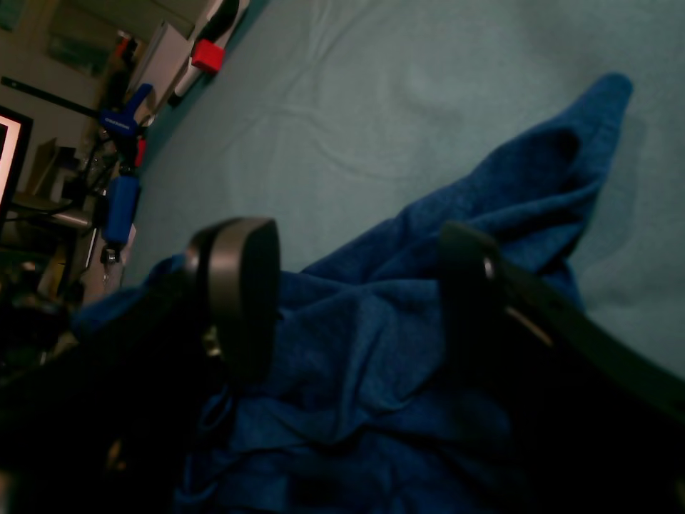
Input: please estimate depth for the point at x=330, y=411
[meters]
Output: roughly 0.195 m
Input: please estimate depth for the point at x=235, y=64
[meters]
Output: roughly 0.491 m
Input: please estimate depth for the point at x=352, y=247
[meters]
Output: roughly 0.217 m
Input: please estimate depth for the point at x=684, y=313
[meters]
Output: roughly 0.114 m
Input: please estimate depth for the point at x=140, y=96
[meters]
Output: roughly 0.778 m
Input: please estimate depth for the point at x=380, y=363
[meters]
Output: roughly 0.172 m
